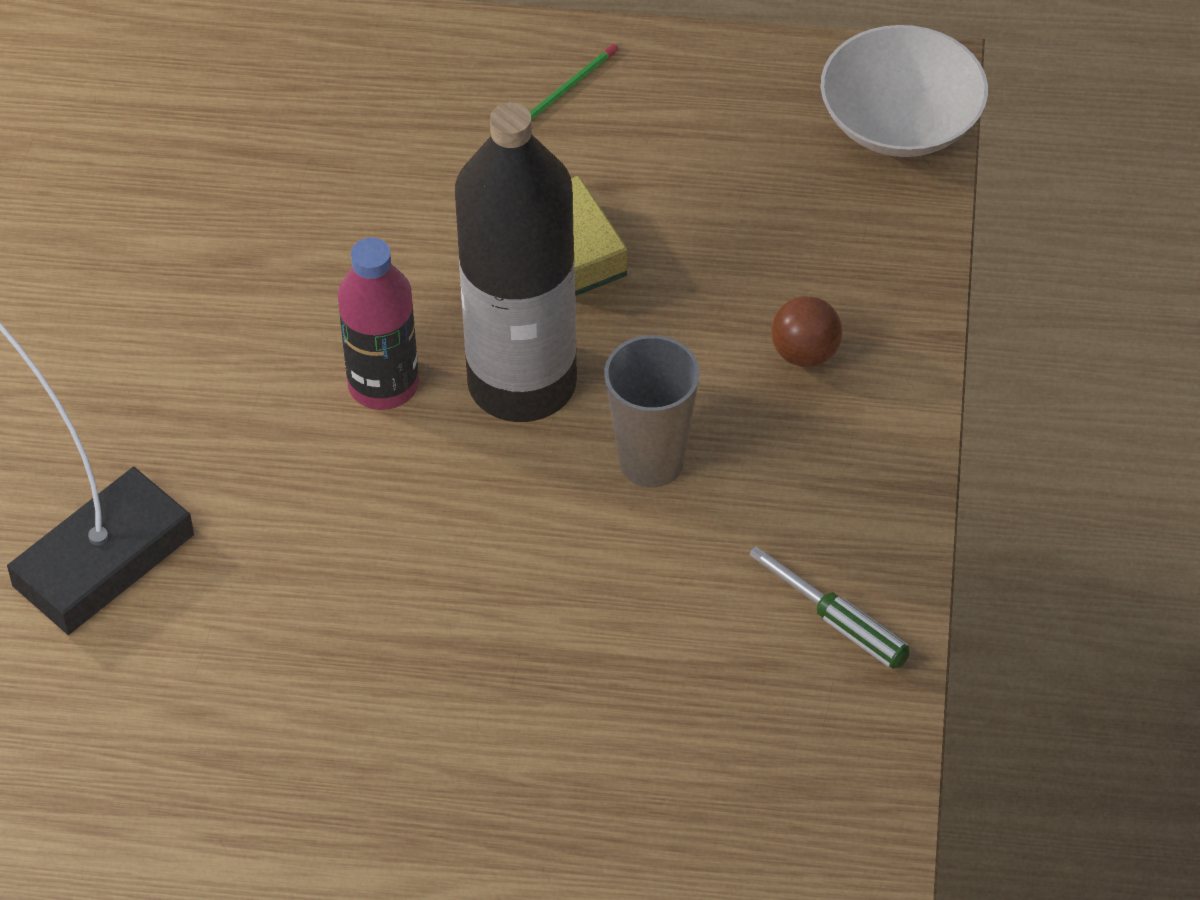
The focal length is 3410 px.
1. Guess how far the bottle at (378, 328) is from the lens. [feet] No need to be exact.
9
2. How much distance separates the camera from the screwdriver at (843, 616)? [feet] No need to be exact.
8
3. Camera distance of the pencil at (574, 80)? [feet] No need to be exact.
10
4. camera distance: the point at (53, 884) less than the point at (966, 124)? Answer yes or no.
yes
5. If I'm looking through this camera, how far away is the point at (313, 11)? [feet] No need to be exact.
10
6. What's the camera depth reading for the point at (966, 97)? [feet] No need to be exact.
9
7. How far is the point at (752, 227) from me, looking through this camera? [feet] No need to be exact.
9
